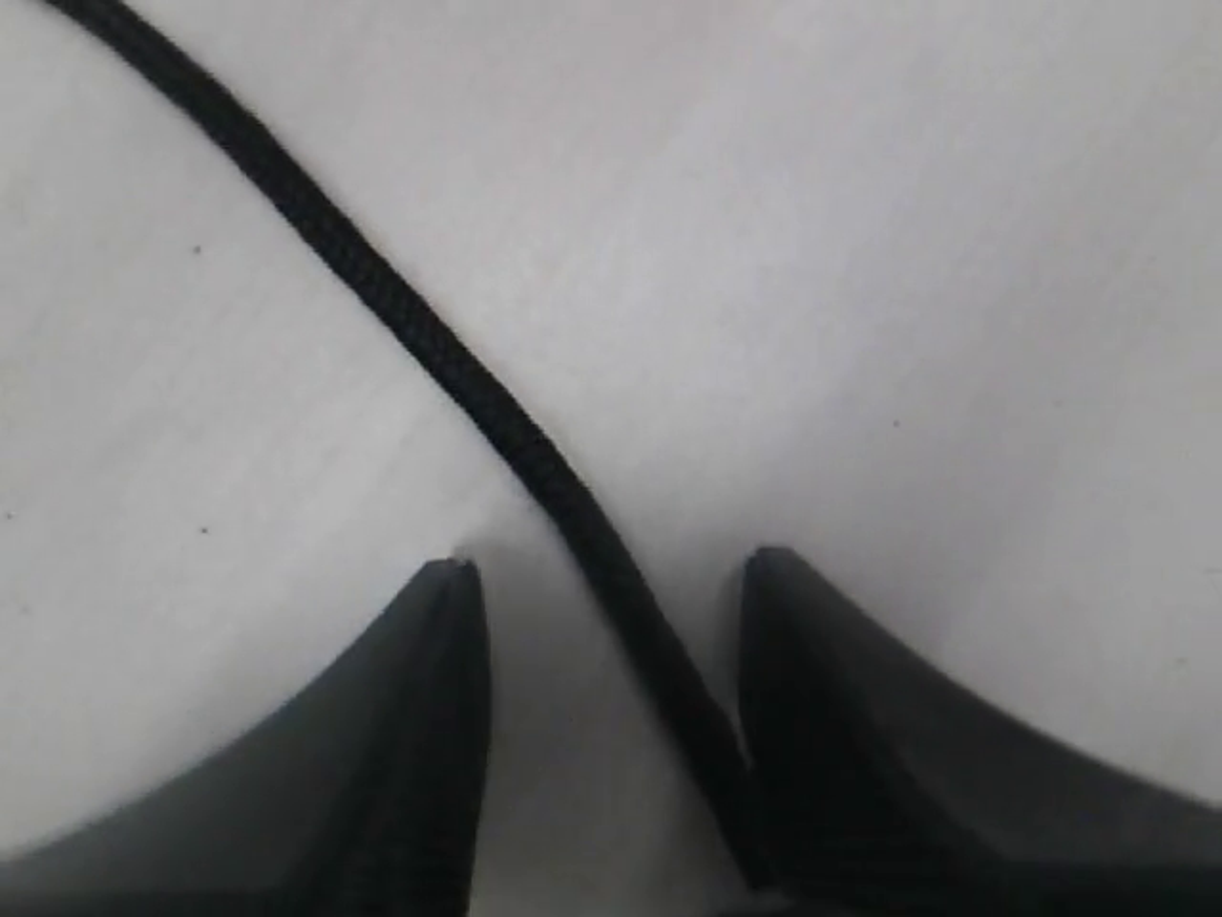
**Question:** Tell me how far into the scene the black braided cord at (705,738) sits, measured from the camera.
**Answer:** 4.7 inches

